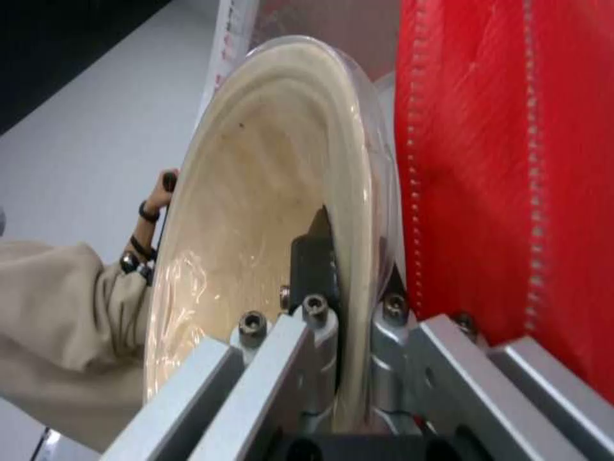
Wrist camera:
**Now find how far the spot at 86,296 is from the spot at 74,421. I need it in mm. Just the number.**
220

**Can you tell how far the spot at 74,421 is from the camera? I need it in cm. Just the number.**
68.8

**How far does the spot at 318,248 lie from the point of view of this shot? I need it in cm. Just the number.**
12.4

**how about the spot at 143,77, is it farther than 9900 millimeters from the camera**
No

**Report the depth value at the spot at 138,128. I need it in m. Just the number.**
3.713

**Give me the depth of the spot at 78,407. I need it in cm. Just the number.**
67.5

